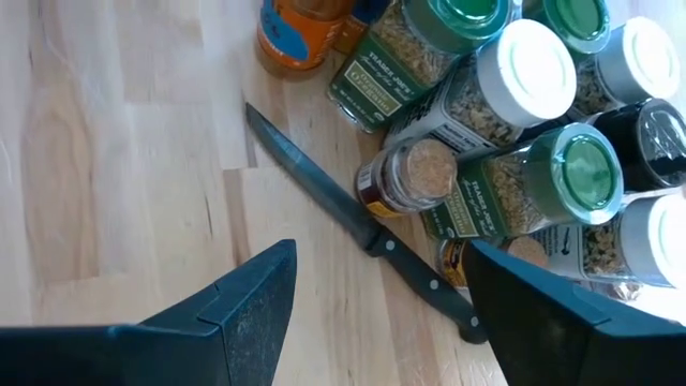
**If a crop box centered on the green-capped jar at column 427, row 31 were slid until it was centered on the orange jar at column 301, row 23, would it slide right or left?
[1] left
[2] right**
1

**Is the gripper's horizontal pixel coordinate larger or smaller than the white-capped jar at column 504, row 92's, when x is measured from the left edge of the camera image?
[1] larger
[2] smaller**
2

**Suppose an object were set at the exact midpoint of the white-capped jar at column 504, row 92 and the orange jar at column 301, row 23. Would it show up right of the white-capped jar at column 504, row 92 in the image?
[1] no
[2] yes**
1

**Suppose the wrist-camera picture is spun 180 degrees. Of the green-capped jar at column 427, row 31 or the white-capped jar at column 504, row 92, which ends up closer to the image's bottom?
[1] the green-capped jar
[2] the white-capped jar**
1

